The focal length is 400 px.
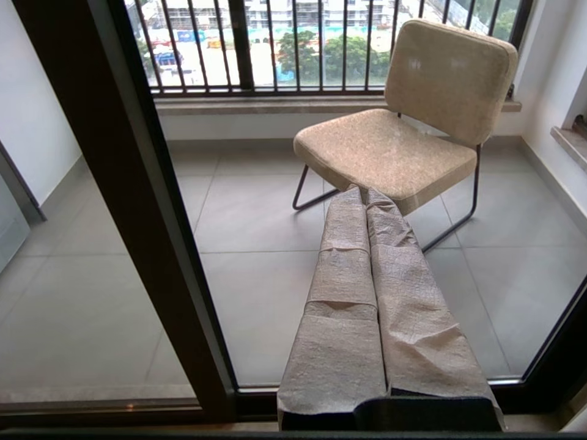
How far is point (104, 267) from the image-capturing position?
1706 mm

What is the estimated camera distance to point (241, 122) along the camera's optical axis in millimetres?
2251

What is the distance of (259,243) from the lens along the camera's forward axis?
1.761 m

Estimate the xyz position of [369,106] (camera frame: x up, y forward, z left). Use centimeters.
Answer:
(60.3, 209.8, -41.1)

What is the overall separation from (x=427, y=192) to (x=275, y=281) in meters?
0.682

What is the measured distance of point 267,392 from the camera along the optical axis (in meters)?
1.138

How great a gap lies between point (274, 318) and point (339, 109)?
1.208m

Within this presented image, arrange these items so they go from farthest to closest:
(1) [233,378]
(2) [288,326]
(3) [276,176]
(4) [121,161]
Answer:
(3) [276,176] → (2) [288,326] → (1) [233,378] → (4) [121,161]

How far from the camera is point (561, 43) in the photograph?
1.781 m

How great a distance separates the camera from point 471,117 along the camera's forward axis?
149.2 centimetres

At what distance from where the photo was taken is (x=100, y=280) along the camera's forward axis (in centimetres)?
165.4

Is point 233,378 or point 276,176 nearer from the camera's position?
point 233,378

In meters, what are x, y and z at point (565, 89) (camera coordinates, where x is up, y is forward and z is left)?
(0.619, 1.756, -1.285)

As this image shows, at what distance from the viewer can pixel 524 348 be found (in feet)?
4.151

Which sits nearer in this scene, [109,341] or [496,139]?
[109,341]

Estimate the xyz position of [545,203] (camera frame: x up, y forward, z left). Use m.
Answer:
(0.080, 1.784, -1.209)

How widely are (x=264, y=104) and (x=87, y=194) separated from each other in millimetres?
1009

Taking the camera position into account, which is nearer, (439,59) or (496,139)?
(439,59)

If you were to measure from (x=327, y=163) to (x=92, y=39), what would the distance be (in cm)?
109.7

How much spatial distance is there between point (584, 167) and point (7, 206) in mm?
2407

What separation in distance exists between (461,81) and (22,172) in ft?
6.178

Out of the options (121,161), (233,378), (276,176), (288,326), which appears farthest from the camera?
(276,176)

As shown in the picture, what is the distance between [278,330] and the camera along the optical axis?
1.416 metres
